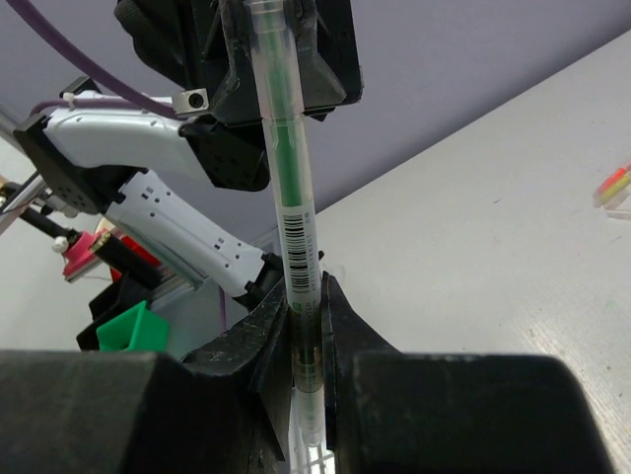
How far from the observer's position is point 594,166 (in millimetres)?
535

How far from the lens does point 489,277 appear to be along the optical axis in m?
0.511

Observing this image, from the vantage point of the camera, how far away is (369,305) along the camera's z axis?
589mm

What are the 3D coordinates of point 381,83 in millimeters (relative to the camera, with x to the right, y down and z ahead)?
(105, -275, 701)

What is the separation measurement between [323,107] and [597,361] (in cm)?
40.2

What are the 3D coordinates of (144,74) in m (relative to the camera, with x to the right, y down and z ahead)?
(-0.292, -0.262, 0.628)

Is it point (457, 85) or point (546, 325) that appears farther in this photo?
point (457, 85)

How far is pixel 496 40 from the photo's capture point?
2.248ft

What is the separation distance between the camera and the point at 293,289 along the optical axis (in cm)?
10.7

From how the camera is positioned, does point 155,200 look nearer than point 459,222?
Yes

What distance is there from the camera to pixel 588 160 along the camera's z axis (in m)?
0.546

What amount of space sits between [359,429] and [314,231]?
0.073m

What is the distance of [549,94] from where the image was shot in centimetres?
67.8

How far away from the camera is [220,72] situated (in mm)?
149

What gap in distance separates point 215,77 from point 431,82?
652mm

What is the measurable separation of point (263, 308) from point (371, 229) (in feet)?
1.981

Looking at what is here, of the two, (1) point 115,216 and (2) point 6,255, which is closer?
(1) point 115,216
